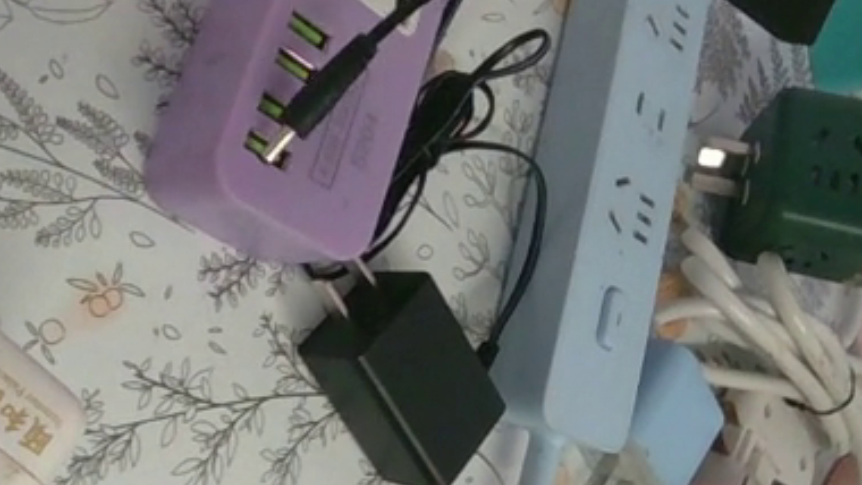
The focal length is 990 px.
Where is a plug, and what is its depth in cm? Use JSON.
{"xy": [831, 175], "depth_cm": 34.3}
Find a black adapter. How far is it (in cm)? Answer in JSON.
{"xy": [389, 356], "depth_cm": 24.8}
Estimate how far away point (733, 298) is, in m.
0.330
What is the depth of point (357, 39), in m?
0.225
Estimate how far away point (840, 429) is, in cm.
38.1
